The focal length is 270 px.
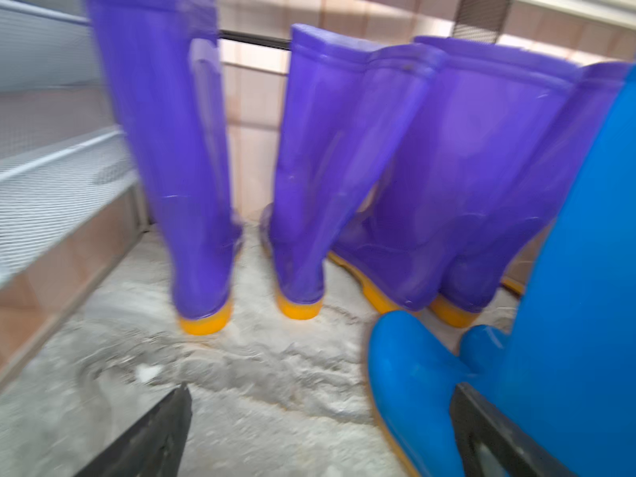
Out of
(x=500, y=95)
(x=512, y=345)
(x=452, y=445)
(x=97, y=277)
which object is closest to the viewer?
(x=512, y=345)

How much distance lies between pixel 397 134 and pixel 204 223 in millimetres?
170

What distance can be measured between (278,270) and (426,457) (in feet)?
0.69

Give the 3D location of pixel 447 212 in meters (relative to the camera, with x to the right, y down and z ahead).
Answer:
(0.125, -0.023, 0.258)

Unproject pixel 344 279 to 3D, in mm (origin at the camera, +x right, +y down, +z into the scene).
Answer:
(39, 57, 387)

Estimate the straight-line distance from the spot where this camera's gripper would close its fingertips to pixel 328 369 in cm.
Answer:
18.6

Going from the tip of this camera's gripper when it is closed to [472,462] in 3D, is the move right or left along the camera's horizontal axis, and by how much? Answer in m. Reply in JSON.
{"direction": "right", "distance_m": 0.046}

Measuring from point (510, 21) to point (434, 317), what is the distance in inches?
17.21

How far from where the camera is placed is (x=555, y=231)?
0.424 ft

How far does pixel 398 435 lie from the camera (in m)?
0.20

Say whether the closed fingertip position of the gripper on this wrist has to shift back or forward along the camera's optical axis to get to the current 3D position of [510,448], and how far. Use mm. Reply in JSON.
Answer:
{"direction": "back", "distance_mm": 31}

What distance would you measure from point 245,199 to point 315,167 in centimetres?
26.1

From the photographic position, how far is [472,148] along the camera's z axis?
22.9cm

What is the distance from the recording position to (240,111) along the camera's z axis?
0.44 metres

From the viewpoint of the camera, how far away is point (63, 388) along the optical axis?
21.9 cm

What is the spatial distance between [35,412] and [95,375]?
0.04 metres

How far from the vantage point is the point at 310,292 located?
0.957ft

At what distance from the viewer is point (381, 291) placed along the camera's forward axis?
32.9cm

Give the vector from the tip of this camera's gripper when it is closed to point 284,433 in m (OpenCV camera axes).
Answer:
(-0.028, 0.095, 0.119)

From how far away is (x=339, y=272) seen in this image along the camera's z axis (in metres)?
0.40

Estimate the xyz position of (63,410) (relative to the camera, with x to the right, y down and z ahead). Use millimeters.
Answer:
(-198, 125, 206)

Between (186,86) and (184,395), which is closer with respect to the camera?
(184,395)

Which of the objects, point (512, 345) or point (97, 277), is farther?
point (97, 277)

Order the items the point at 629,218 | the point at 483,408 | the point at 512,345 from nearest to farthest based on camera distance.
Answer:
the point at 483,408 < the point at 629,218 < the point at 512,345

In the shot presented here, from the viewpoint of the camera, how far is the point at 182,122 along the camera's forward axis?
17.0 centimetres

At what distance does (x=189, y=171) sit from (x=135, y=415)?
18.4 centimetres

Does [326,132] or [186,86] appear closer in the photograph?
[186,86]
